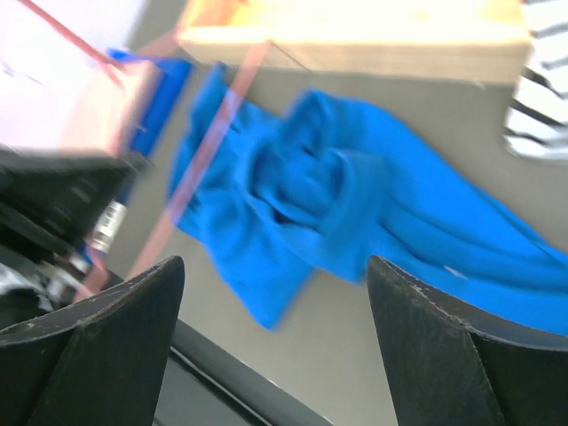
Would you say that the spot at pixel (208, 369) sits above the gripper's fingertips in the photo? No.
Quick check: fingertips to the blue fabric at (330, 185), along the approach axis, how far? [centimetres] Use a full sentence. Only counting the approach direction, the blue fabric at (330, 185) is forward of the fingertip plane by 11.4 centimetres.
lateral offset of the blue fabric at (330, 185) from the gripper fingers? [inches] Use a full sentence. The lateral move that lines the hand up with the blue fabric at (330, 185) is 1.6 inches to the right.
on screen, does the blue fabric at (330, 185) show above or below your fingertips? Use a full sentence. In the 2D image, the blue fabric at (330, 185) is above the fingertips.
